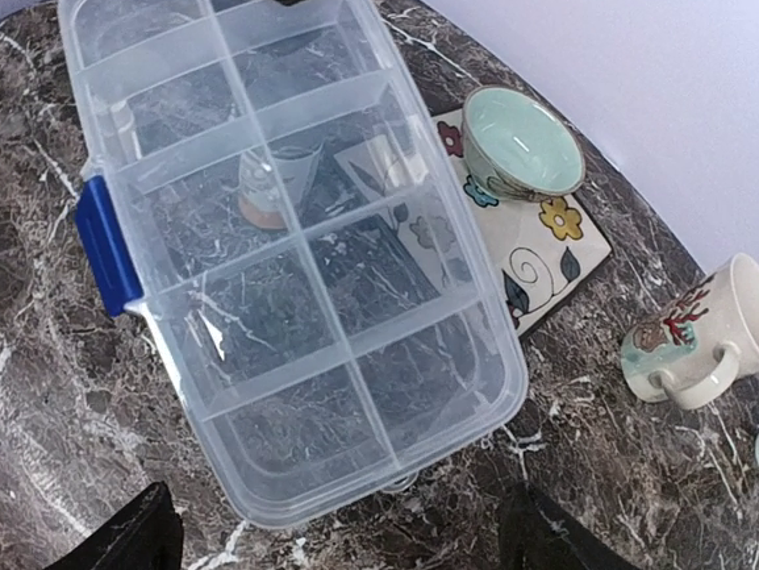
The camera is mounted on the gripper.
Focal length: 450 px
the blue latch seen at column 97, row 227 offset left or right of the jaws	4.6 centimeters to the left
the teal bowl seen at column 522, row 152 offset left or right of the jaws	16.5 centimeters to the right
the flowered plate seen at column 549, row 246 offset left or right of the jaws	18.7 centimeters to the right
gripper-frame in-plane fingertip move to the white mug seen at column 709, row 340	27.0 centimeters to the right, 6.0 centimeters down
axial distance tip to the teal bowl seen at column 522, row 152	32.9 centimeters
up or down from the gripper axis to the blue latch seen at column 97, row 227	up
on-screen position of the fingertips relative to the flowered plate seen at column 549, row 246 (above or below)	below
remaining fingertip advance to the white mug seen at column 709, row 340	14.7 centimeters
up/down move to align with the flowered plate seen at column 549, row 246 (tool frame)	4.6 centimeters down
